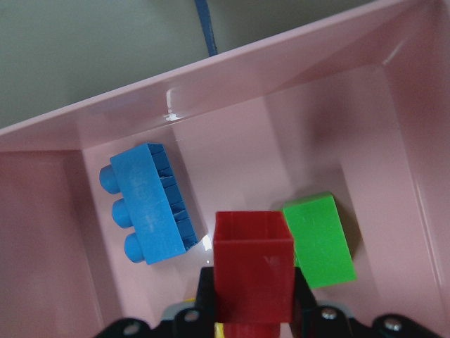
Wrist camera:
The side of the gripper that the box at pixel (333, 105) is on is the right.
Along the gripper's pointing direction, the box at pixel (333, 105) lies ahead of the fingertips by 11.6 cm.
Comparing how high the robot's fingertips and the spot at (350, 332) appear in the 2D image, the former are higher.
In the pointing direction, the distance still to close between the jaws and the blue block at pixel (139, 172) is 11.5 cm.
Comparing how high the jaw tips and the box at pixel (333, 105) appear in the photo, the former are lower.
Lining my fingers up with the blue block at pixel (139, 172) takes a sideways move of 8.4 cm to the left.
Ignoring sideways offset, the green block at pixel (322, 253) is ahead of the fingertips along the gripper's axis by 7.9 cm.
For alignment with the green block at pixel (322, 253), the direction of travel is right.
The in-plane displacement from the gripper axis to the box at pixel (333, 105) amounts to 7.5 cm to the right and 9.7 cm up.
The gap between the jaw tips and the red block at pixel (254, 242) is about 4.3 cm.
